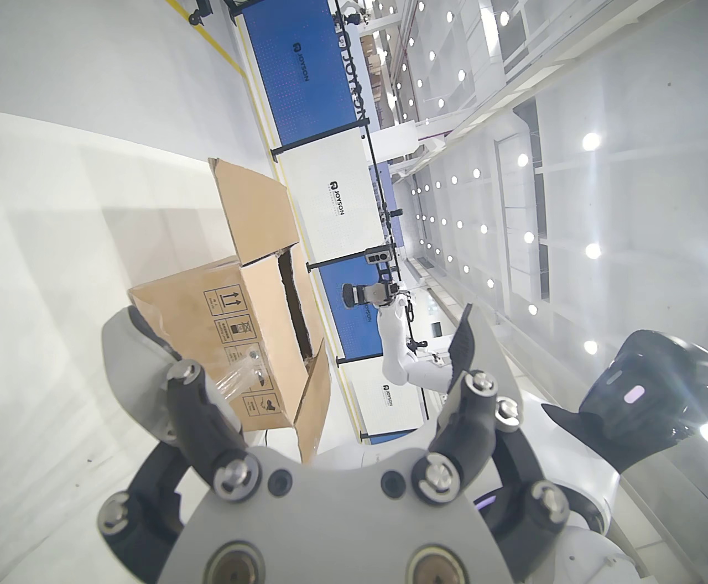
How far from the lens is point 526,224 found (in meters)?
4.898

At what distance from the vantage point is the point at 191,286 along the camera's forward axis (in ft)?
1.004

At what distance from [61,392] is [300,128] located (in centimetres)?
332.2

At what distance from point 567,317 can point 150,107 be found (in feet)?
19.715

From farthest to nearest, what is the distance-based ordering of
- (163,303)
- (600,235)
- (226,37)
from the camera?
(600,235)
(226,37)
(163,303)

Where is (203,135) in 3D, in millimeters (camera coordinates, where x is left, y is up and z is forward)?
(890, 1069, 1702)

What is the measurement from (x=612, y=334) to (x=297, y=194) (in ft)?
16.141

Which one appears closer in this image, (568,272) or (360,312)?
(360,312)

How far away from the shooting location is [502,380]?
0.088 metres

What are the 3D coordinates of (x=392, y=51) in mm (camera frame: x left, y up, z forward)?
(-1414, 6339, 6504)

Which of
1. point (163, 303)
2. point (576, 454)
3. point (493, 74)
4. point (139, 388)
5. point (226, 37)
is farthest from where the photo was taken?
point (493, 74)

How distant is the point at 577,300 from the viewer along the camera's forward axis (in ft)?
13.780

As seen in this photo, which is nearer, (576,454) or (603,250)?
(576,454)

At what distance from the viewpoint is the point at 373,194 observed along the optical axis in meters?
3.040

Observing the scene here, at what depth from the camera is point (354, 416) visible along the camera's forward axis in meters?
4.047

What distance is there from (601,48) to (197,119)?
187.99 inches

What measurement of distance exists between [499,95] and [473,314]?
574.9 centimetres

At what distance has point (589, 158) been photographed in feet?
11.426

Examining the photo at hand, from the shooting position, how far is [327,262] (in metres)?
3.389

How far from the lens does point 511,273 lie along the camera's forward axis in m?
5.611

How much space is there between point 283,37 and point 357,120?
1154mm

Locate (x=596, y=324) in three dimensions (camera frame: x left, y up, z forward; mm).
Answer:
(-4037, -430, 3918)

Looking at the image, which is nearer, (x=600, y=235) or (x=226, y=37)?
(x=226, y=37)
